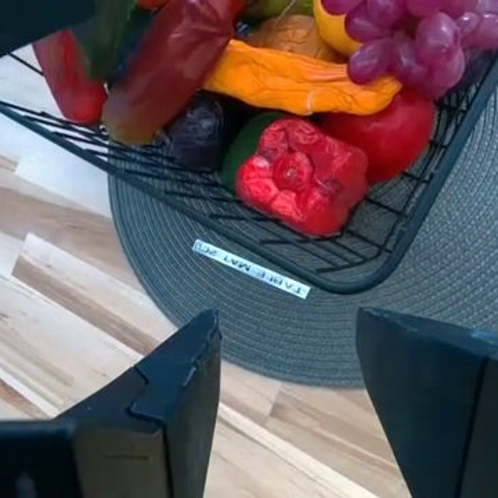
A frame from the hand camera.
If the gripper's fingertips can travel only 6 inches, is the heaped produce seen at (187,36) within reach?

No.

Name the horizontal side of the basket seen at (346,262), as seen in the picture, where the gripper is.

left

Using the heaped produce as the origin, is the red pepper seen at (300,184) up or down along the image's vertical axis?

down

